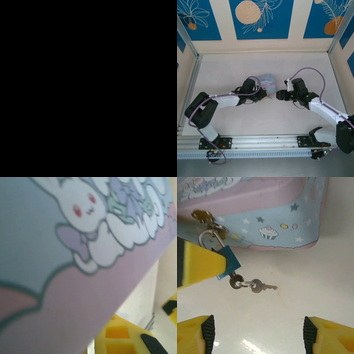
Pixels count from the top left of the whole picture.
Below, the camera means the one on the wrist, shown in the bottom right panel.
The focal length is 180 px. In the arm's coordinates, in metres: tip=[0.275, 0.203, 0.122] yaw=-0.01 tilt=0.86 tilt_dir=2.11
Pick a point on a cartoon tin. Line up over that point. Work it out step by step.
Cartoon tin: pixel (262, 206)
Spot straight below the gripper: (314, 314)
Gap right in the image: about -0.005 m
Gap up in the image: about 0.076 m
Image right, in the arm's axes = (cos(yaw), sin(yaw)) = (cos(-0.01), sin(-0.01)) = (1.000, -0.010)
Image up, in the arm's axes = (-sin(yaw), cos(yaw)) = (0.010, 1.000)
Move = gap right * image right + gap up * image up = -0.005 * (1.000, -0.010) + 0.076 * (0.010, 1.000) = (-0.004, 0.076) m
Goal = tip + move = (0.275, 0.203) + (-0.004, 0.076) = (0.271, 0.279) m
Length of the move = sqrt((-0.004)^2 + 0.076^2) = 0.076 m
Lined up to begin with (within 0.02 m)? 0.076 >= 0.02, so no
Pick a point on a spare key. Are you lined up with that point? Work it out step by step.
Spare key: pixel (264, 286)
Spot straight below the gripper: (314, 314)
Gap right in the image: about -0.057 m
Gap up in the image: about 0.030 m
Image right, in the arm's axes = (cos(yaw), sin(yaw)) = (cos(-0.01), sin(-0.01)) = (1.000, -0.010)
Image up, in the arm's axes = (-sin(yaw), cos(yaw)) = (0.010, 1.000)
Move = gap right * image right + gap up * image up = -0.057 * (1.000, -0.010) + 0.030 * (0.010, 1.000) = (-0.057, 0.031) m
Goal = tip + move = (0.275, 0.203) + (-0.057, 0.031) = (0.218, 0.234) m
Length of the move = sqrt((-0.057)^2 + 0.031^2) = 0.065 m
Lined up (within 0.02 m)? 0.065 >= 0.02, so no
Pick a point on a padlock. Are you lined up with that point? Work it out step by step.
Padlock: pixel (229, 262)
Spot straight below the gripper: (314, 314)
Gap right in the image: about -0.053 m
Gap up in the image: about 0.047 m
Image right, in the arm's axes = (cos(yaw), sin(yaw)) = (cos(-0.01), sin(-0.01)) = (1.000, -0.010)
Image up, in the arm's axes = (-sin(yaw), cos(yaw)) = (0.010, 1.000)
Move = gap right * image right + gap up * image up = -0.053 * (1.000, -0.010) + 0.047 * (0.010, 1.000) = (-0.053, 0.048) m
Goal = tip + move = (0.275, 0.203) + (-0.053, 0.048) = (0.222, 0.251) m
Length of the move = sqrt((-0.053)^2 + 0.048^2) = 0.072 m
Lined up (within 0.02 m)? 0.072 >= 0.02, so no
